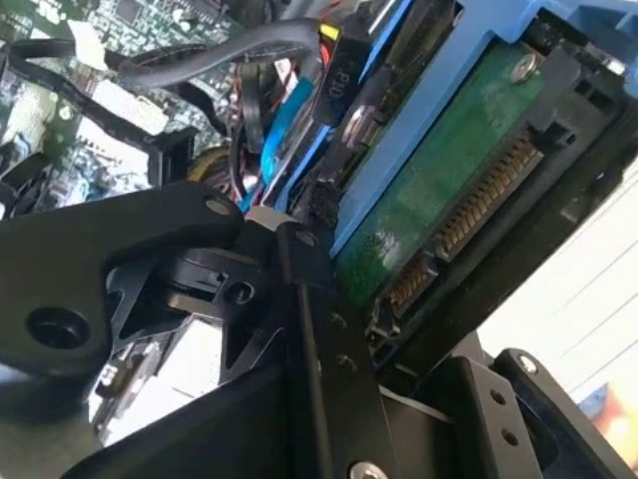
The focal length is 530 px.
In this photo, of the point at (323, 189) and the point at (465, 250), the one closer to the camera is the point at (465, 250).
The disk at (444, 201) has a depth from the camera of 9.8 cm.
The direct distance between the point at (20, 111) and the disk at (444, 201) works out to 32.8 cm.
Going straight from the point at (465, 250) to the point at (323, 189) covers 5.7 cm.
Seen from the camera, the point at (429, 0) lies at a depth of 14.3 cm.
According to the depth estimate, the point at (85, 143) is 34.1 cm from the camera.
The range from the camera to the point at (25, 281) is 7.0 cm.
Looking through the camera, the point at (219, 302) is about 10.6 cm away.
